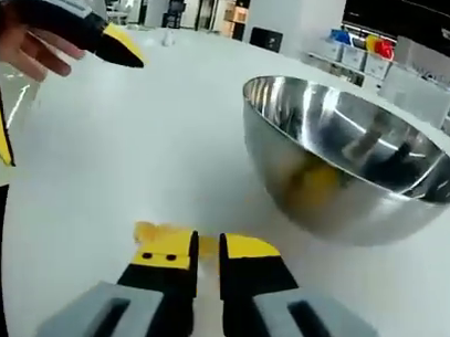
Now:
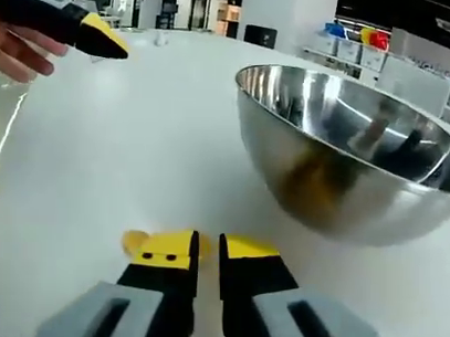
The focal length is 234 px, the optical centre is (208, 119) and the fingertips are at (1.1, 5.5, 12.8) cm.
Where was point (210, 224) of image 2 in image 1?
[211, 223]
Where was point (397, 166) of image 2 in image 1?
[388, 175]
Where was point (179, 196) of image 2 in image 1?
[184, 195]
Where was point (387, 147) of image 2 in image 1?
[378, 157]
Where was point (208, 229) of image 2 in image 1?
[209, 228]
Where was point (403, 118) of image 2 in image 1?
[395, 131]
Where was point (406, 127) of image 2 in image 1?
[397, 139]
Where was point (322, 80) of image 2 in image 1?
[322, 91]
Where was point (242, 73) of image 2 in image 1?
[248, 85]
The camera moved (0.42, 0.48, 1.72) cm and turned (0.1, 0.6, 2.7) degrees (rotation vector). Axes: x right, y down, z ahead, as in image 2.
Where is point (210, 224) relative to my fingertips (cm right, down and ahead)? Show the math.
Match in image 1: (211, 223)
Lens distortion: small
Without the rotation = (211, 223) rotated by (-0.1, -0.6, -2.7) degrees = (213, 223)
Disparity in x = 213 - 210 = 3 px, too small to triangulate
Depth: about 14.8 cm
Right of the camera: about 0.1 cm
Down from the camera: about 7.1 cm
From the fingertips = (right, down, depth) - fingertips = (0.1, 7.1, 14.8) - (1.1, 5.5, 12.8) = (-1.0, 1.6, 2.0) cm
Would the fingertips close on that exact spot? no
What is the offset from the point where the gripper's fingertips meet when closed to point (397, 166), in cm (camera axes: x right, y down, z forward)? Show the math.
Match in image 1: (388, 175)
Lens distortion: too large to triangulate
Depth: about 14.0 cm
Right of the camera: about 15.3 cm
Down from the camera: about 3.8 cm
From the fingertips = (right, down, depth) - fingertips = (15.3, 3.8, 14.0) - (1.1, 5.5, 12.8) = (14.2, -1.7, 1.2) cm
Would the fingertips close on that exact spot? no
